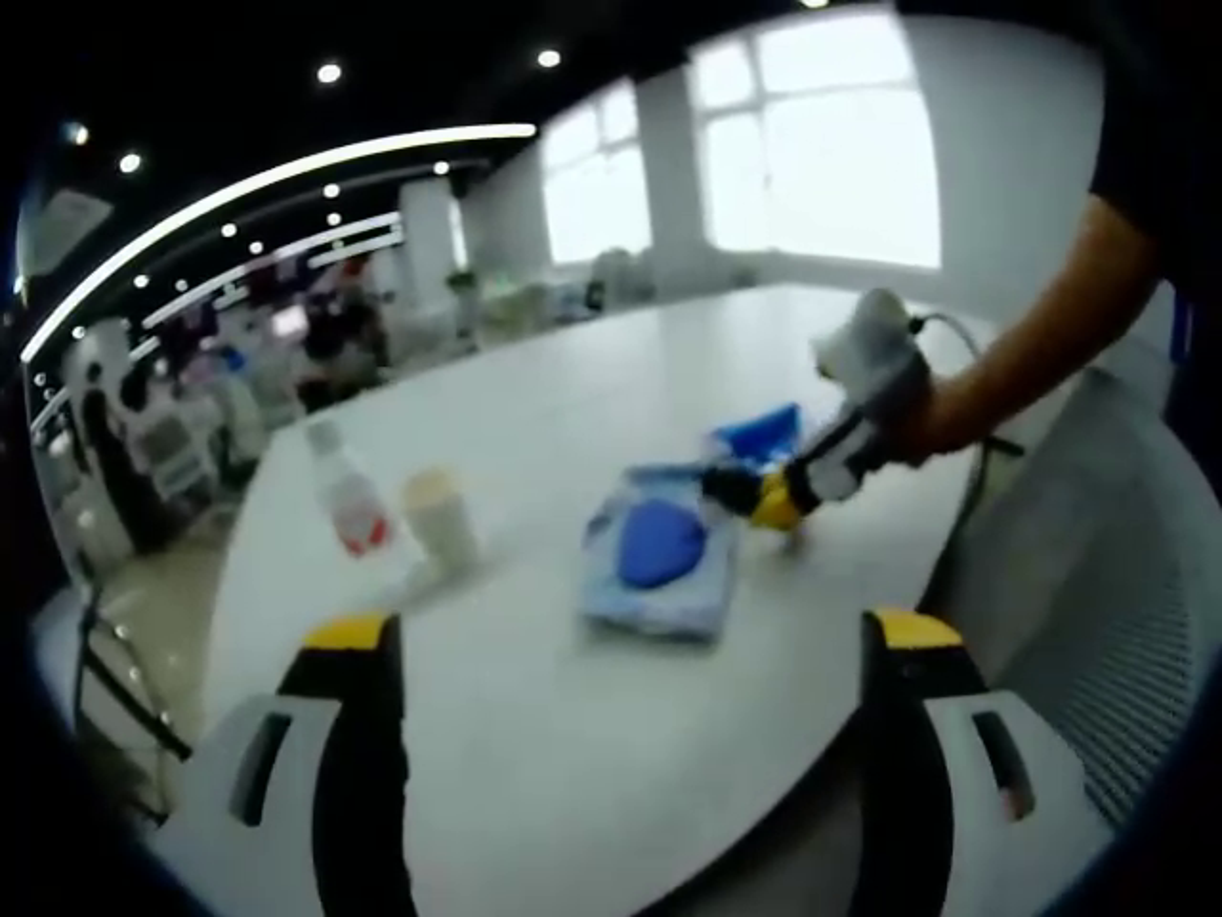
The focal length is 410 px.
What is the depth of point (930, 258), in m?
1.613
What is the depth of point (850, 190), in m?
1.811
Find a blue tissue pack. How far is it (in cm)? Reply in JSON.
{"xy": [684, 606], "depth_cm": 27.9}
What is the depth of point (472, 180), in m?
5.297
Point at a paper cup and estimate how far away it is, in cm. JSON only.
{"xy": [434, 507], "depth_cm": 30.8}
